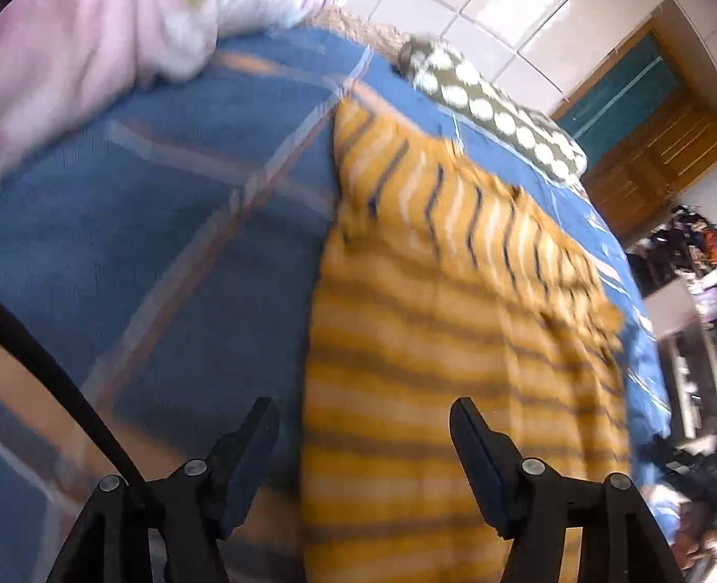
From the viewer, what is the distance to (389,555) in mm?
107

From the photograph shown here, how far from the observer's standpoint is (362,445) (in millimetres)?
132

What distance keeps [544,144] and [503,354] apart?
0.500 metres

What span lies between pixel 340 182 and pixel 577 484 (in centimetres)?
22.7

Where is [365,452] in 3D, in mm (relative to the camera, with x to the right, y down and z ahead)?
(3, 72, 131)

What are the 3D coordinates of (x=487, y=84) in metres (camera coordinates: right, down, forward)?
(0.216, -0.364, 0.433)

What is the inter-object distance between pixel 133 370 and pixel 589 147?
11.968 feet

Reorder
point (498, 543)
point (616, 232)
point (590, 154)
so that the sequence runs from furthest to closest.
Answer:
point (590, 154)
point (616, 232)
point (498, 543)

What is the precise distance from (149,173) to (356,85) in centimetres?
29.7

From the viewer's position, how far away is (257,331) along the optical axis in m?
0.145

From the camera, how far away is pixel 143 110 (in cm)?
17.6

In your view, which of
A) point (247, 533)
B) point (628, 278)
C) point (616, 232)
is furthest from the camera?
point (616, 232)

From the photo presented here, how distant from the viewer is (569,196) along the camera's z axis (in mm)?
588

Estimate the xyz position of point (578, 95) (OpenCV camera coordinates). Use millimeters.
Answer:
(1795, -1702, 1804)

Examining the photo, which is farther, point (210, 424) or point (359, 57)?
point (359, 57)

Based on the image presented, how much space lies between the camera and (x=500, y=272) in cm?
25.6

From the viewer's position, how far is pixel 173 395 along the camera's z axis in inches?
4.44

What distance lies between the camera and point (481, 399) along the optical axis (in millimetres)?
176

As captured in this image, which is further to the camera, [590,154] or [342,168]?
[590,154]

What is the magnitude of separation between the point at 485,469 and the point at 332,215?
0.576ft

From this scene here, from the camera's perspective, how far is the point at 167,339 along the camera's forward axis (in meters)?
0.123

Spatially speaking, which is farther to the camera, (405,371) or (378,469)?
(405,371)

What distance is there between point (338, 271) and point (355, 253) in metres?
0.018
